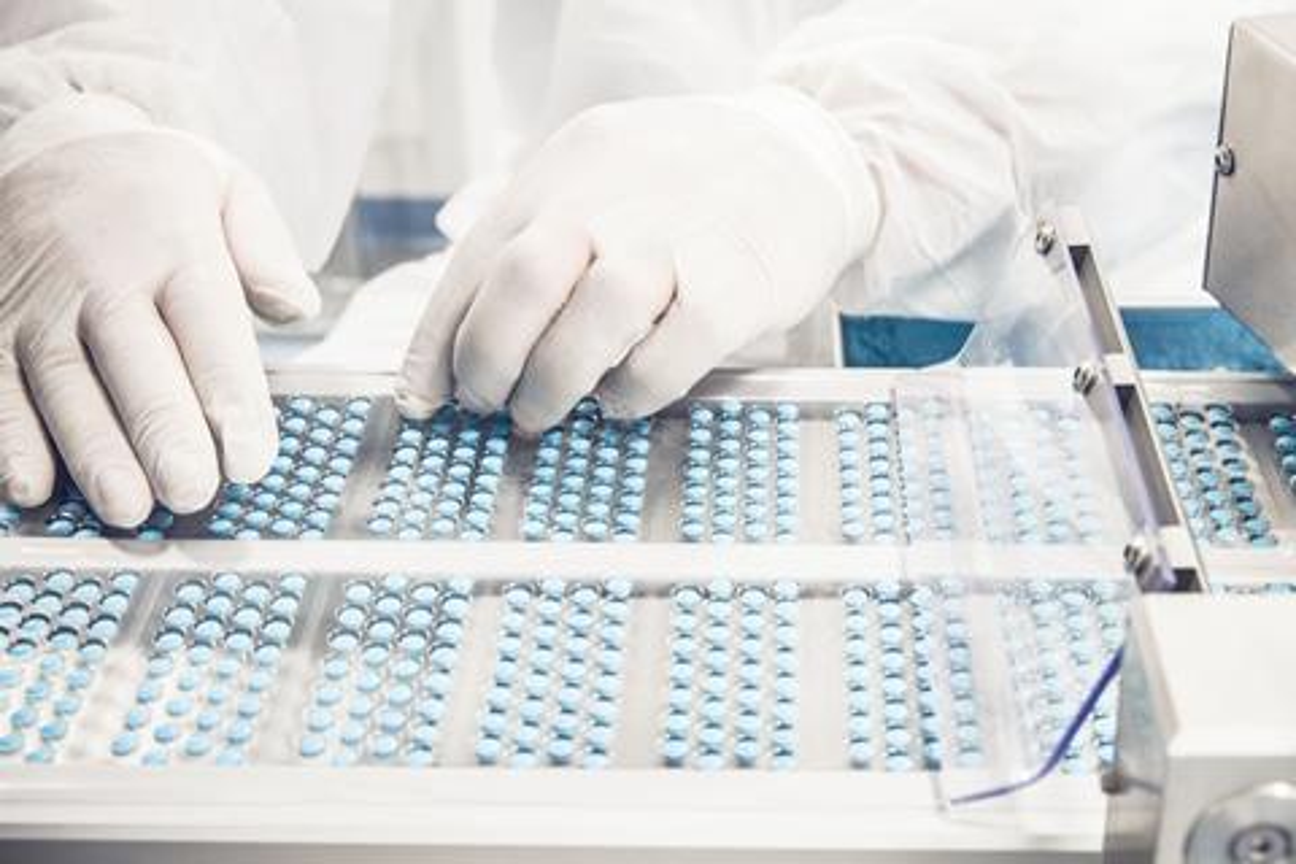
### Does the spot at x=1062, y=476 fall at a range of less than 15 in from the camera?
No

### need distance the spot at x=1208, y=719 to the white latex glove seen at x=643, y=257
My estimate is 10.5 in.

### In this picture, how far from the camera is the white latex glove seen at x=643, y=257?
29.2 in, roughly.

